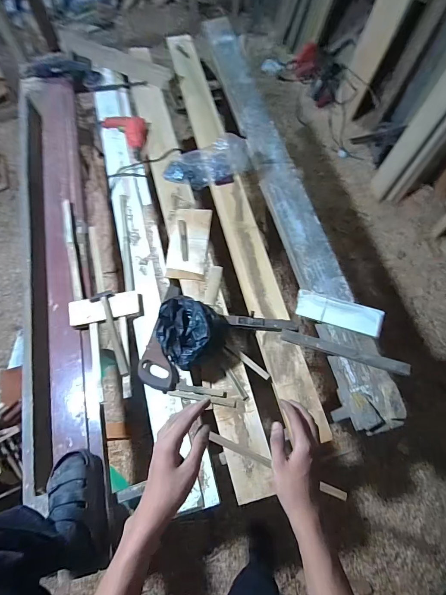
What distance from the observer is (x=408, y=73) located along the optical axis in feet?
6.246

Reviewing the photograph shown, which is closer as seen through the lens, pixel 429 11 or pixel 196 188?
pixel 196 188

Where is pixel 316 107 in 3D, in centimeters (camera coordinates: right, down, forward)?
(61.3, -120.8, 224.3)

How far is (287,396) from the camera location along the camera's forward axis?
934 mm

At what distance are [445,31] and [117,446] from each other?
2.435m

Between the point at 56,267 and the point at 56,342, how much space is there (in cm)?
26.3

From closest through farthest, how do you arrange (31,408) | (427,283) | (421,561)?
(31,408), (421,561), (427,283)

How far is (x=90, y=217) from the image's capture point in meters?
1.997

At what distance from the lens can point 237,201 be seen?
1307 mm

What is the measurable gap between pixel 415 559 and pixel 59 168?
210.2 centimetres

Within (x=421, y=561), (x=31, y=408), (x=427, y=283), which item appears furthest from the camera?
(x=427, y=283)

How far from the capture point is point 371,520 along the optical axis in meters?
1.208

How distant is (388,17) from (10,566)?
253.3 centimetres

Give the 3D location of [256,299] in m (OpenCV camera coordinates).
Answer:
(0.116, 0.012, 1.094)

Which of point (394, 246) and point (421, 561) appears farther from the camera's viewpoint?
point (394, 246)

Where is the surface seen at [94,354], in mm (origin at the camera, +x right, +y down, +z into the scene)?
(-375, 174, 997)

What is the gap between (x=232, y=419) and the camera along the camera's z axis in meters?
0.909

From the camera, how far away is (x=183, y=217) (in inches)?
49.04

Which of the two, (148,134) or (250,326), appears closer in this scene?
(250,326)

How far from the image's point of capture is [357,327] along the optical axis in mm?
977

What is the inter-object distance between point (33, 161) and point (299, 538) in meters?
1.629

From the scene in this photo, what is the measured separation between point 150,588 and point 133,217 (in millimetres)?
1377

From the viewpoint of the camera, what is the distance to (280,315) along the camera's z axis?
1.063 metres
